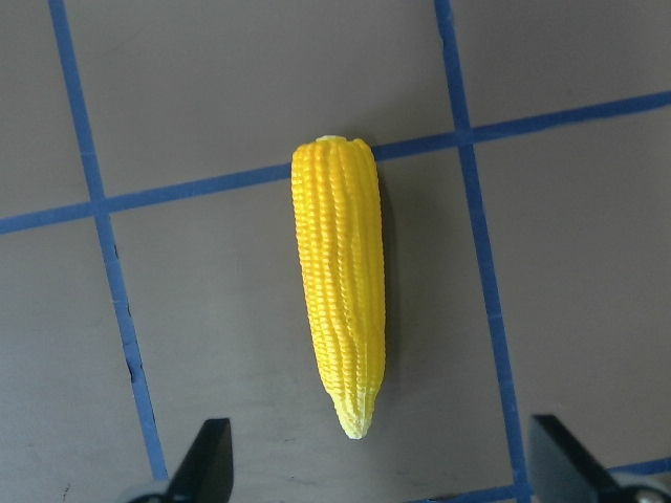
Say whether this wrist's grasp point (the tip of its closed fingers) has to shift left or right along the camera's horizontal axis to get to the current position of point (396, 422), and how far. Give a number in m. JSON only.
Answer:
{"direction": "right", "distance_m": 0.026}

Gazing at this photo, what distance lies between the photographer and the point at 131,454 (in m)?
0.33

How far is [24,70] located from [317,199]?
21.2 centimetres

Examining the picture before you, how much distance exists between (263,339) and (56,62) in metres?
0.22

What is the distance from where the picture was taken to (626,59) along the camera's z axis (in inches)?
11.81

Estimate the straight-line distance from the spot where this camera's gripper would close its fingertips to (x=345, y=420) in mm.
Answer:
143

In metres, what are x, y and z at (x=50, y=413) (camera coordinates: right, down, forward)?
(-0.198, 0.112, 0.331)

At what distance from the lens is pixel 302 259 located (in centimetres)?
28.4

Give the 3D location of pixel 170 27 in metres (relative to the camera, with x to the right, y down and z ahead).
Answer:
(-0.107, -0.140, 0.304)

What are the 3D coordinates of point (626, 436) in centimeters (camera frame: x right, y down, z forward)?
(19.2, 12.5, 32.3)

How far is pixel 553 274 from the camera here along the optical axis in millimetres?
315

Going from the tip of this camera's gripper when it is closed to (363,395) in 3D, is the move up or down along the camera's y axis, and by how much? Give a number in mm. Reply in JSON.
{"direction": "down", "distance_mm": 28}

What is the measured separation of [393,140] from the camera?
0.31 m

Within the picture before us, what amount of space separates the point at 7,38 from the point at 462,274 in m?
0.33

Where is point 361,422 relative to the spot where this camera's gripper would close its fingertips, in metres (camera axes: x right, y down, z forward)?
(0.001, 0.047, 0.136)

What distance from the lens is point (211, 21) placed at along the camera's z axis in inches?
11.95

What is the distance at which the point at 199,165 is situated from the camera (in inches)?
12.31

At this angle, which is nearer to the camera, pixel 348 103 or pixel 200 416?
pixel 348 103

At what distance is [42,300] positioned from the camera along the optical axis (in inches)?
12.73

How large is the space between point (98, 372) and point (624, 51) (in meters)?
0.40

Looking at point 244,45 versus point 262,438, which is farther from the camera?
point 262,438

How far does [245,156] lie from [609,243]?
24.1cm

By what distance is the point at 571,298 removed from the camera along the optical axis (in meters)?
0.32

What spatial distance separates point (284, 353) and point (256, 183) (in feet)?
0.37
